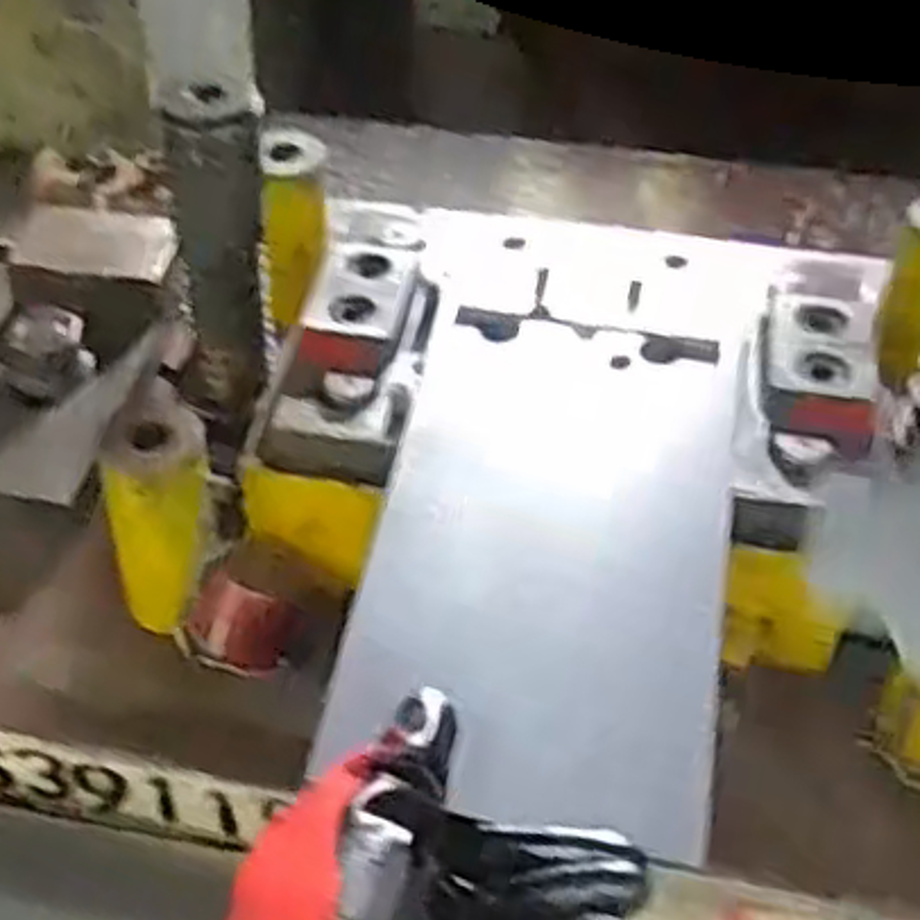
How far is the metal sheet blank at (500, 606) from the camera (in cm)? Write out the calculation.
Edge pixels: (611, 336), (503, 821)
Physical span ≈ 17.6 cm
Span in pixels = √((611 − 503)² + (821 − 336)²) = 497 px
Focal length ≈ 1300 px
Distance = focal length × physical span ÷ span in pixels = 1300 × 17.6 ÷ 497 = 46.0 cm
